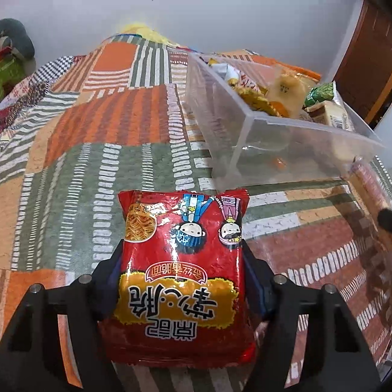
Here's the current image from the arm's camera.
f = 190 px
Prompt: Pixel x=234, y=162 is how far from the camera?
Response: Around 12.3 centimetres.

Prompt: From the camera's point of view, is the red noodle snack bag at x=183, y=272 more than 6.1 centimetres away? (yes/no)
Response: yes

Prompt: Along the viewing direction, how far away is pixel x=170, y=210?
Response: Approximately 9.9 centimetres.

Prompt: Ranking pixel x=244, y=321 and pixel x=303, y=261 by distance from the camera, which comes out farther?
Response: Pixel x=303, y=261, by depth.

